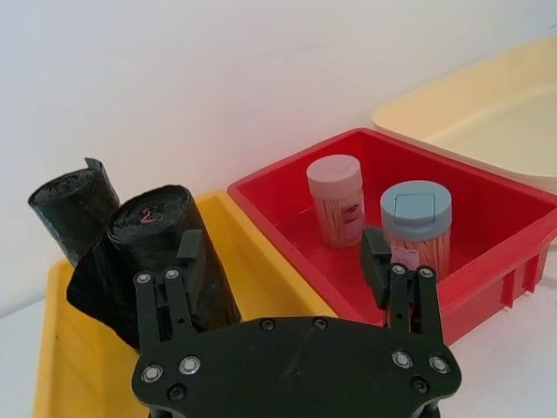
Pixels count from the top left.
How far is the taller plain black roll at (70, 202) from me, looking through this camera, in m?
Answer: Approximately 0.221 metres.
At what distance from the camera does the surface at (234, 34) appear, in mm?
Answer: Around 390 millimetres.
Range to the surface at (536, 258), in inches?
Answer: Roughly 9.6 inches.
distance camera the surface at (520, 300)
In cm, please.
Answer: Approximately 27.1 centimetres.
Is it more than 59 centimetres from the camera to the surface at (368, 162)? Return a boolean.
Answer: False
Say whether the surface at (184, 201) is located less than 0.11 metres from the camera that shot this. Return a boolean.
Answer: False
